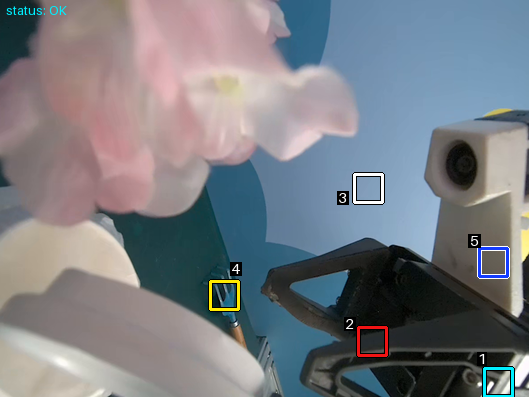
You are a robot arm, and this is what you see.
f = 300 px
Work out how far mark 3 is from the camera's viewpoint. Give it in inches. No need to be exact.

23

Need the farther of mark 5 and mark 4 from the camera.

mark 4

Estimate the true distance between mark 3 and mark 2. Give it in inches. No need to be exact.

19

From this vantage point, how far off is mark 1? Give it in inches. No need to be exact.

5

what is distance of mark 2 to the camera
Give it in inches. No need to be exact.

5

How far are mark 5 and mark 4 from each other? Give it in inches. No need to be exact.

20

